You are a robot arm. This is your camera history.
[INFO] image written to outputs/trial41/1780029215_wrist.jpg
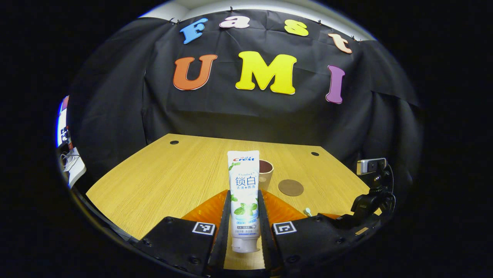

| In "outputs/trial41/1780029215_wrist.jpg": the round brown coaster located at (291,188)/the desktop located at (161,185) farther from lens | The round brown coaster |
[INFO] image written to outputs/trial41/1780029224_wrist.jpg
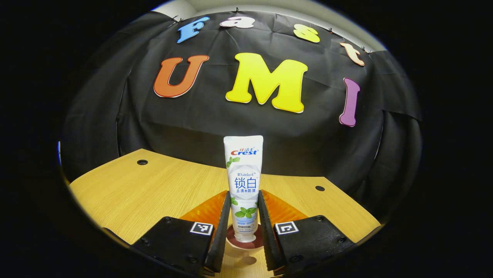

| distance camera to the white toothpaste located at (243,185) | 11.2 cm |
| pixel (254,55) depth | 44.1 cm |
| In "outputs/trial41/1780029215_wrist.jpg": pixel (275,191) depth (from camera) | 33.1 cm |
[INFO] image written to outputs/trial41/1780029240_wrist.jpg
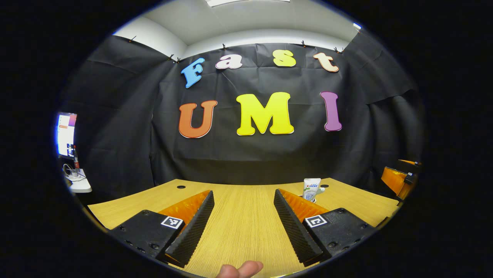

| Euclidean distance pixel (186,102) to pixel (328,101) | 72.8 cm |
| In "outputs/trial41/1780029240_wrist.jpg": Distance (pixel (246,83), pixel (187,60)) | 50.2 cm |
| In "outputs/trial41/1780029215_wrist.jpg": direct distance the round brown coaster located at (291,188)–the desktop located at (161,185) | 39.9 cm |
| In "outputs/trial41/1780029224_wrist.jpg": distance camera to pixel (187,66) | 44.9 cm |
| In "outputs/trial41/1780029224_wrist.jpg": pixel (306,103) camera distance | 47.5 cm |
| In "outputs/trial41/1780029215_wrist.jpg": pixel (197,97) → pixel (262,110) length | 38.8 cm |
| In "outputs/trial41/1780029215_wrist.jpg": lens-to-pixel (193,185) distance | 31.9 cm |
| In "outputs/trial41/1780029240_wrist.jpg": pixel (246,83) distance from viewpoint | 53.4 cm |
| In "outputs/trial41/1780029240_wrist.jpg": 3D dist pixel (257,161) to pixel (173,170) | 45.2 cm |
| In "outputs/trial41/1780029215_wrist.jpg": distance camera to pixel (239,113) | 67.7 cm |
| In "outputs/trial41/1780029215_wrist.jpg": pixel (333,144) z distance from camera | 71.9 cm |
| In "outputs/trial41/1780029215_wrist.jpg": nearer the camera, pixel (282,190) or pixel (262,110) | Pixel (282,190) |
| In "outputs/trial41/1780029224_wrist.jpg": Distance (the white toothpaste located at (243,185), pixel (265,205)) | 3.0 cm |
